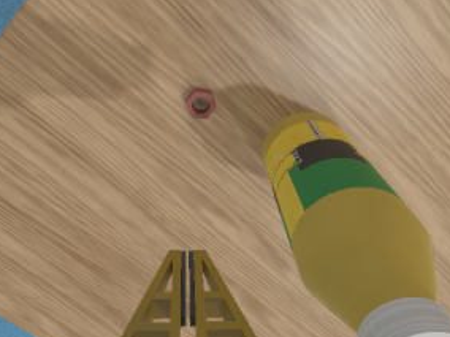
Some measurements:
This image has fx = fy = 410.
Prompt: Report the distance the nut lies ahead of the fingertips along the gripper's heading.
Response: about 0.115 meters

Prompt: Report the distance the spot at pixel (297, 62) lies ahead of the fingertips along the gripper's heading.
Response: about 0.120 meters

Prompt: Tell me how to nudge the arm so it's aiming right at the nut.
Response: 0.012 meters to the right, then 0.012 meters up

Prompt: side-to-side offset of the bottle from fingertips
Response: 0.062 meters to the right

